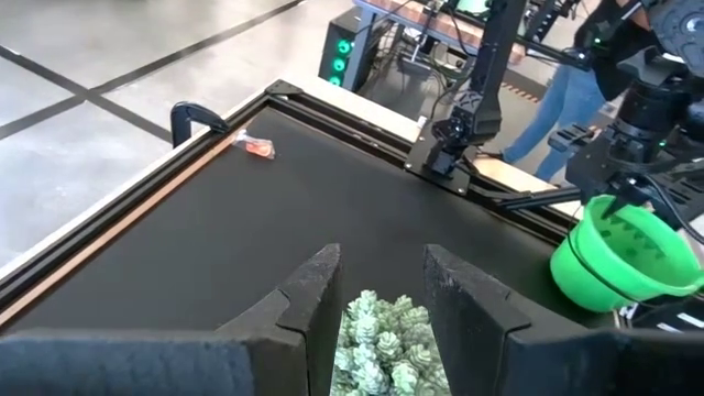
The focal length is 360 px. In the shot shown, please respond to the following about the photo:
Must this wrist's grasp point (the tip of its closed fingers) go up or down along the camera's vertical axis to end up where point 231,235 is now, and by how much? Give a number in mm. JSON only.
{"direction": "down", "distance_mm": 30}

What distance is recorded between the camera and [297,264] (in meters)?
0.490

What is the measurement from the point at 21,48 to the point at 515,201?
8.737 ft

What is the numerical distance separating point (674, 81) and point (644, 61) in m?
0.037

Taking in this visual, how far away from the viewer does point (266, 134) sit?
655 millimetres

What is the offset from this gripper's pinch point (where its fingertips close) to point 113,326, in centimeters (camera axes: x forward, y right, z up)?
(27.0, -27.0, -11.6)

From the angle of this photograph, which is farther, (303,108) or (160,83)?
(160,83)

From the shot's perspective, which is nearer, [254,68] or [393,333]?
[393,333]

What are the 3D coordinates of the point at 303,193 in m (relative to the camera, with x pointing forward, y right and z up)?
(0.583, -0.084, 0.013)

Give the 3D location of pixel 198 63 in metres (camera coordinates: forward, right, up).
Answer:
(2.322, -1.023, 0.904)

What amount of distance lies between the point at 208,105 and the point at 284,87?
1518mm

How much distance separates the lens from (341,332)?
0.335 metres

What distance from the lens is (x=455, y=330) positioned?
0.265 ft

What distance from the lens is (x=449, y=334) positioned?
3.33 inches

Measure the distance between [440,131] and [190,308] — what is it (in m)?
0.481

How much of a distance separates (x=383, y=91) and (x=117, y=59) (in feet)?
5.320

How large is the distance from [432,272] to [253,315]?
1.96 inches

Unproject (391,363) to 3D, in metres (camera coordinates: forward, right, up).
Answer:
(0.305, 0.032, -0.140)

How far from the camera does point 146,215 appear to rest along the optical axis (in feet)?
1.584

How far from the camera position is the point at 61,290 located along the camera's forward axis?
1.280ft

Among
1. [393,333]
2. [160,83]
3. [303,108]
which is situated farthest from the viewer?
[160,83]

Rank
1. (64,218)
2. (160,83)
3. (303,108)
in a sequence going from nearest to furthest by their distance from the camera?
(303,108) < (64,218) < (160,83)

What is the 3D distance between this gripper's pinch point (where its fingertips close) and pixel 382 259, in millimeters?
428

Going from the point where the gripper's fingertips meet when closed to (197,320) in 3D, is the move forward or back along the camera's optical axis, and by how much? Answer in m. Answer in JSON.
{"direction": "forward", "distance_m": 0.296}

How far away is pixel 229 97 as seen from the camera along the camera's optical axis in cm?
215.5

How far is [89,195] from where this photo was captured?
57.38 inches

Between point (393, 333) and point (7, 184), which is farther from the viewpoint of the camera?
point (7, 184)
